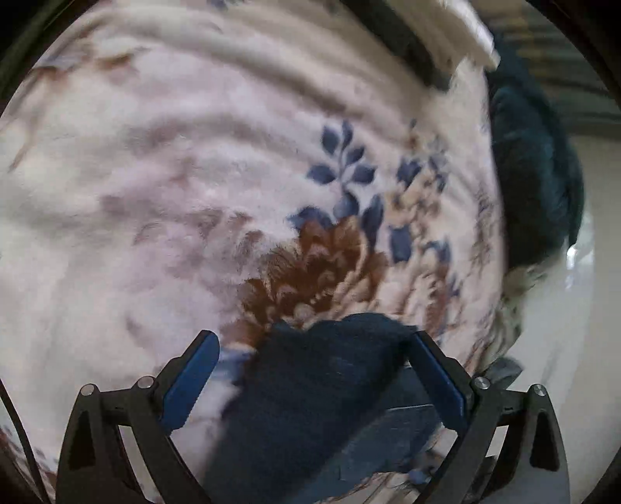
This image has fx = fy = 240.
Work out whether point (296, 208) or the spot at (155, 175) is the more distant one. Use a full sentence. Comparing how far point (296, 208) and the spot at (155, 175) are from the camera, the farther is point (296, 208).
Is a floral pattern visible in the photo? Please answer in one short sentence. Yes, a floral pattern is visible on the pale fabric.
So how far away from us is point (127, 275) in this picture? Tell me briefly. Point (127, 275) has a depth from the camera of 0.099 m.
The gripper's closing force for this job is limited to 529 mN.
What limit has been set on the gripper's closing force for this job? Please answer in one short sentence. The closing force is limited to 529 mN.
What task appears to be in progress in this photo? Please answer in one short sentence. The gripper appears to be handling pieces of fabric, possibly to pick up or tidy them.
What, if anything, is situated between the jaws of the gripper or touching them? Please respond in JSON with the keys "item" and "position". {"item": "dark blue-teal fabric", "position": "between the jaws"}
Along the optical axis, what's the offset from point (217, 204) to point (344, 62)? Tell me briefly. The range offset of point (344, 62) beyond point (217, 204) is 0.029 m.
